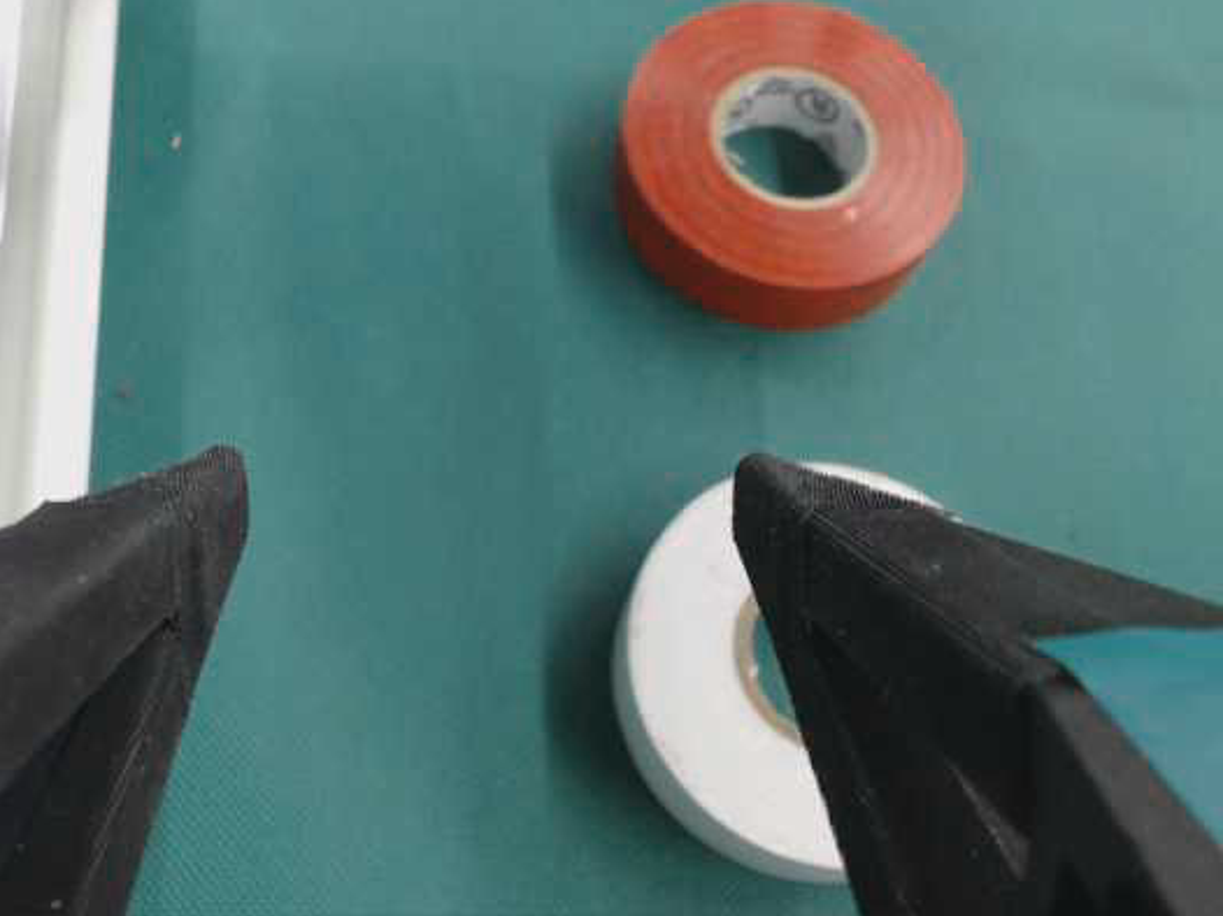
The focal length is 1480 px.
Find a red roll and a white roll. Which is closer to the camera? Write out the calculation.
Red roll: at (666, 177), depth ~ 31.1 cm
White roll: at (675, 691), depth ~ 26.4 cm
Depths: 26.4 < 31.1
Answer: white roll
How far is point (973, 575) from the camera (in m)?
0.113
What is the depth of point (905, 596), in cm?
11.3
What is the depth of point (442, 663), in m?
0.284
